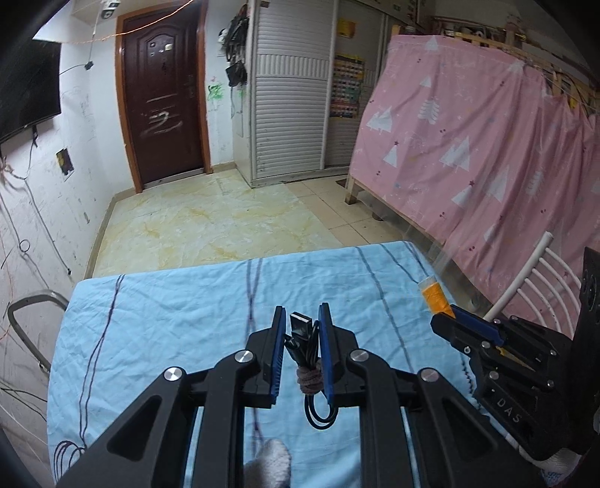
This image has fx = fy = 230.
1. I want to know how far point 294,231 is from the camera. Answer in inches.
Point 294,231 sits about 63.7 in away.
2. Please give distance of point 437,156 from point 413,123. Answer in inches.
Estimated: 10.8 in.
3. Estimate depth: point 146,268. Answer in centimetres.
125.6 cm, roughly.
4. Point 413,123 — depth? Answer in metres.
It's 1.180 m away.
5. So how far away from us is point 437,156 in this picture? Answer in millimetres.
The depth is 1127 mm.
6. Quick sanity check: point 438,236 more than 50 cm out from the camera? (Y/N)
Y
